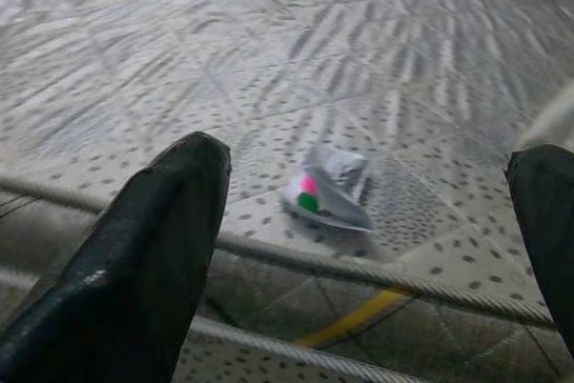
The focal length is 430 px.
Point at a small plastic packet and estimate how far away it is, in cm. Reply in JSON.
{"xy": [323, 193], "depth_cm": 31.2}
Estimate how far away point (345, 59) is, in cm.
55.6
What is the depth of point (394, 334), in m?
0.281
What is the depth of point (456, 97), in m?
0.505
